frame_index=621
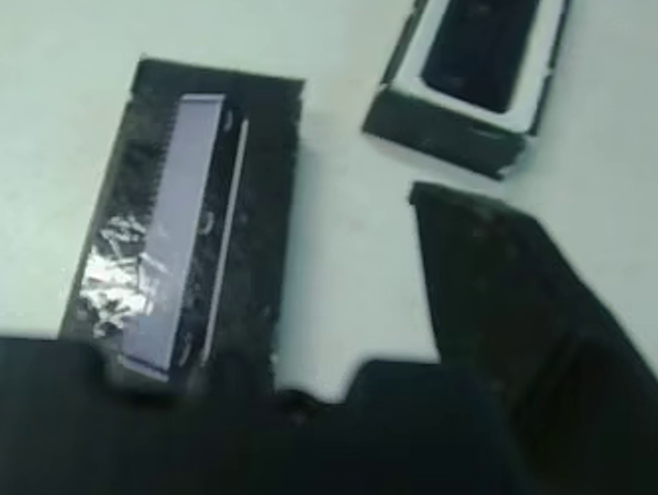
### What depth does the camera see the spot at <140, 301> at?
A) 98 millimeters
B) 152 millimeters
B) 152 millimeters

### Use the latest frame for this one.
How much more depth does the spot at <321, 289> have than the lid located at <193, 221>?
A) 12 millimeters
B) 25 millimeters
B) 25 millimeters

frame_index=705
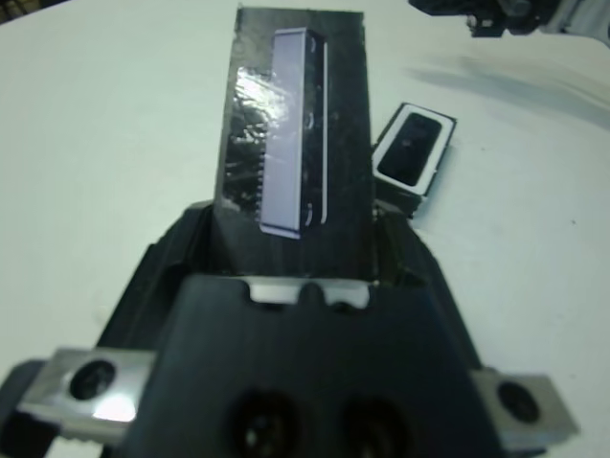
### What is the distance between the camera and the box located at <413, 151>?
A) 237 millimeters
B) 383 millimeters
A) 237 millimeters

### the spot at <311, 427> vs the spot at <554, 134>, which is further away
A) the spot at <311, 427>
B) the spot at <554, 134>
B) the spot at <554, 134>

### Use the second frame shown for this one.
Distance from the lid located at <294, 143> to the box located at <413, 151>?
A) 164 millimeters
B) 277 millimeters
A) 164 millimeters

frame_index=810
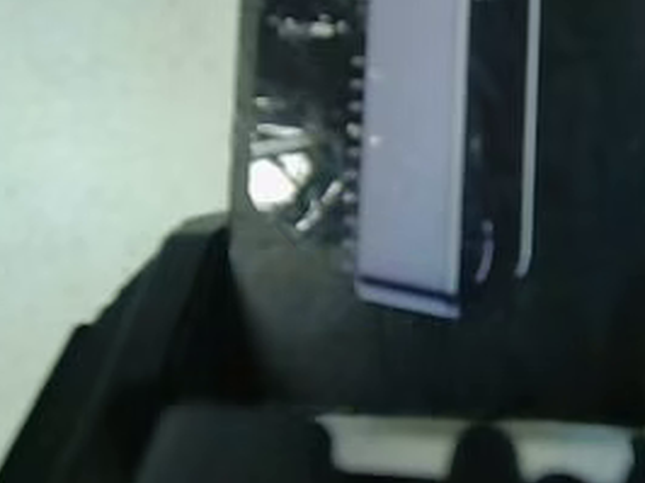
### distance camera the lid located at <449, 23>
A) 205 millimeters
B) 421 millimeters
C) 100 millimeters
C) 100 millimeters

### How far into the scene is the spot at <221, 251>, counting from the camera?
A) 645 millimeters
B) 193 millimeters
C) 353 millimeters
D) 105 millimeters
D) 105 millimeters

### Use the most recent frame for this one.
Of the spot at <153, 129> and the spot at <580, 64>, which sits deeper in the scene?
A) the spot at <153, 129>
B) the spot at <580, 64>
A) the spot at <153, 129>

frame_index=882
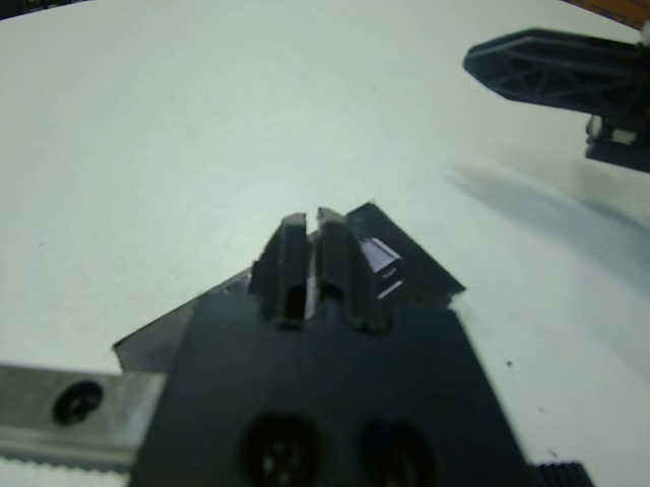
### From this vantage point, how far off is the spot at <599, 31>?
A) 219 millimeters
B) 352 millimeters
B) 352 millimeters

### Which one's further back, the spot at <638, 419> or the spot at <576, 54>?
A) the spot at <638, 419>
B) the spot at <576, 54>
B) the spot at <576, 54>

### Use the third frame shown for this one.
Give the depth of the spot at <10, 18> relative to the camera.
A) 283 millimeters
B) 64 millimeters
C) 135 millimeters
C) 135 millimeters

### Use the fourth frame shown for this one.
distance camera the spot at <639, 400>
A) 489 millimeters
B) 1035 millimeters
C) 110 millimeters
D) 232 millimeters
C) 110 millimeters

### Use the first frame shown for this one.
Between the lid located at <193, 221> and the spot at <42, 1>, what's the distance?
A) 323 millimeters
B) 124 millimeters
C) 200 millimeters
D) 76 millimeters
B) 124 millimeters

